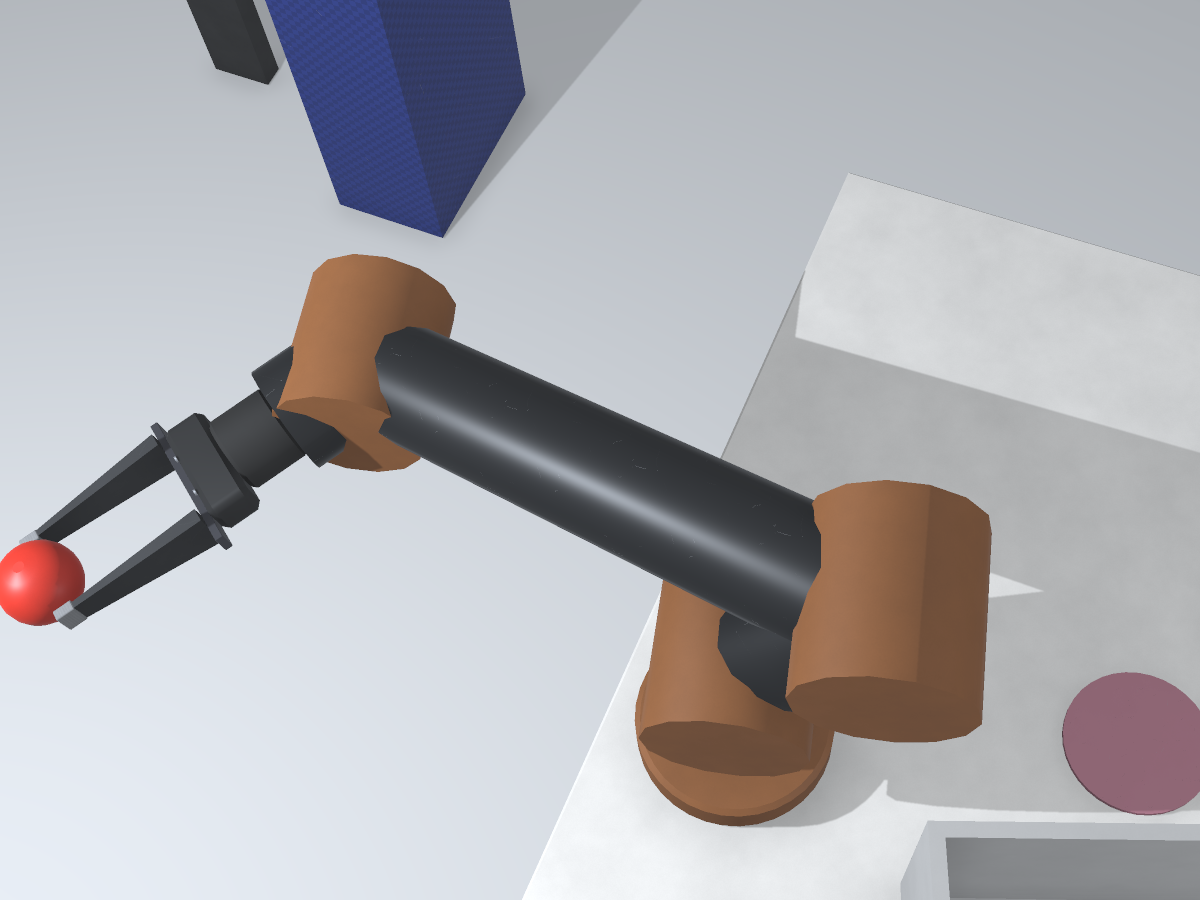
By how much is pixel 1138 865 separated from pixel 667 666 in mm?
318

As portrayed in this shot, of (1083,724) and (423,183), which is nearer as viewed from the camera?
(1083,724)

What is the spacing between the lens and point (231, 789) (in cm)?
186.2

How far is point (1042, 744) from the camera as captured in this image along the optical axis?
3.651 ft

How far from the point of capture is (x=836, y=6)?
2370 millimetres

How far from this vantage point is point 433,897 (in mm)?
1784

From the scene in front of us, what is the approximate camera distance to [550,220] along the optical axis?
222.1cm

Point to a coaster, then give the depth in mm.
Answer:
[1134, 743], 1104 mm

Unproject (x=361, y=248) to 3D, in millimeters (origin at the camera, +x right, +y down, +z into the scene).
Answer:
(-342, -289, 2223)

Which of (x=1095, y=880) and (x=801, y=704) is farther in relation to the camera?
(x=1095, y=880)

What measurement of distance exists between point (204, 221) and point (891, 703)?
5.455ft

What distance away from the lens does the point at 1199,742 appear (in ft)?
3.613

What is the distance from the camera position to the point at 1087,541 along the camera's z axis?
1.183 meters

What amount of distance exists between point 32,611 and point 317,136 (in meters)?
1.183

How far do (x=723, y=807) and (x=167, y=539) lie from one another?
0.427m

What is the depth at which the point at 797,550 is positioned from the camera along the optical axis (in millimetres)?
888

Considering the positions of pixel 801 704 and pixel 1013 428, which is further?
pixel 1013 428

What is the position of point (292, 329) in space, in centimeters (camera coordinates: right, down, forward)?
(-43.0, -16.8, 216.7)
